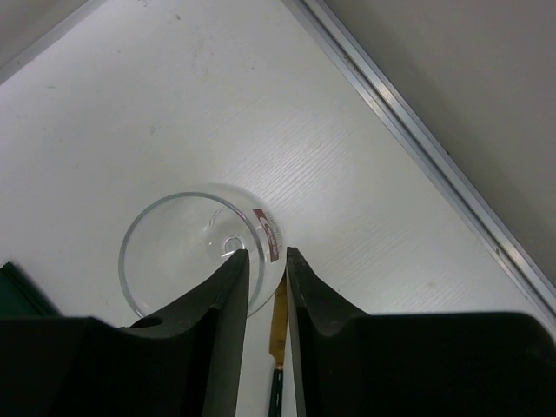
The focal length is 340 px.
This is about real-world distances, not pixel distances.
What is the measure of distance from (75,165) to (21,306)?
0.15 meters

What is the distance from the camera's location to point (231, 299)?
0.11m

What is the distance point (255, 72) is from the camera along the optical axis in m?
0.35

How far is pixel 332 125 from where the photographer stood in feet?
1.13

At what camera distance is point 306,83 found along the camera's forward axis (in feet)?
1.14

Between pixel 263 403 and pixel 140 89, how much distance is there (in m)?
0.34

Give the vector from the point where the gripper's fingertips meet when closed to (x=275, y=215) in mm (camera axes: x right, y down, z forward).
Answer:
(1, -14, 194)

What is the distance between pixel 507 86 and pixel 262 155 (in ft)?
0.69

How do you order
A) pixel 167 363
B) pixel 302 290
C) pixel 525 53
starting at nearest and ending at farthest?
pixel 167 363, pixel 302 290, pixel 525 53

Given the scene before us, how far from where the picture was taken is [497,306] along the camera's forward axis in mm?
338

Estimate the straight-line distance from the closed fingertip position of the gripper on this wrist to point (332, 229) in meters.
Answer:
0.20

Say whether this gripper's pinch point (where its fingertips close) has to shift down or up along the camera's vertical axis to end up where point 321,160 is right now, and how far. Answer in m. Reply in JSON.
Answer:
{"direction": "up", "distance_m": 0.070}

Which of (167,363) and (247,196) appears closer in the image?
(167,363)

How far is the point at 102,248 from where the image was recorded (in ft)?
1.13

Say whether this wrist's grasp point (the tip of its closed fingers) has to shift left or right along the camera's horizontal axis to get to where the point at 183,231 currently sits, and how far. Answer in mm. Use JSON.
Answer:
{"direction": "left", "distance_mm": 89}

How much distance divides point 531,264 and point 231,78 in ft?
1.17

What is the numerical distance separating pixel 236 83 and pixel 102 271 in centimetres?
23.2

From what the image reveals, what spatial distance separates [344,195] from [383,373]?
0.32 m

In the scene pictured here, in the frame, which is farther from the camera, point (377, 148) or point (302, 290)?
point (377, 148)

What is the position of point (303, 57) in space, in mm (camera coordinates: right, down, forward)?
(24, -156, 348)

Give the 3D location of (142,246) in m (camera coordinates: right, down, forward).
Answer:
(-0.138, 0.035, 0.343)

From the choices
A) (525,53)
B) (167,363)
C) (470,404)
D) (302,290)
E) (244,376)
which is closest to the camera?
(470,404)

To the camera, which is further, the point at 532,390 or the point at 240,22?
the point at 240,22

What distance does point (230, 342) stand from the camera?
0.351ft

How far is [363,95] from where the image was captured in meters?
0.35

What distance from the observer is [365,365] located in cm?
3.5

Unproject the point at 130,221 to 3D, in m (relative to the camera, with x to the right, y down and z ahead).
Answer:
(-0.150, 0.010, 0.344)
